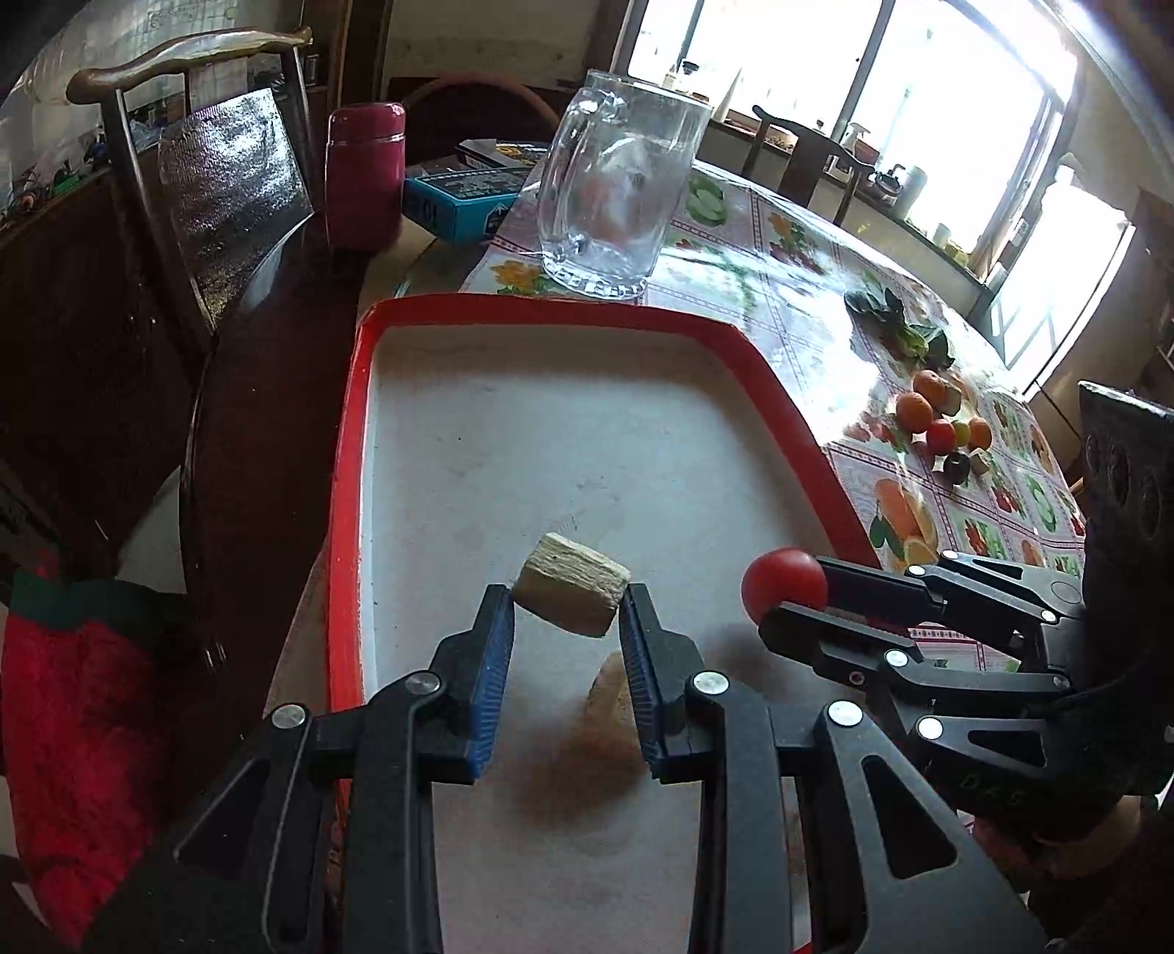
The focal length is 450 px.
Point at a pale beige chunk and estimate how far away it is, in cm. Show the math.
Pixel: (569, 584)
Edges: (525, 562), (616, 608)
Size in pixels = sqrt((616 - 525)**2 + (608 - 562)**2) = 102 px
Physical size ~ 2.6 cm
Depth = focal length * physical size / size in pixels = 450 * 2.6 / 102 = 11.5 cm
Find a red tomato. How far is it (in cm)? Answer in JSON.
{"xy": [789, 574], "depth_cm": 13.9}
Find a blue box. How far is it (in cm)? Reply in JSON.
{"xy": [458, 207], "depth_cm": 27.2}
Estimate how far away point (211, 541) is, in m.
0.164
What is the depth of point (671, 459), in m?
0.206
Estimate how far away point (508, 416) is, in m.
0.199
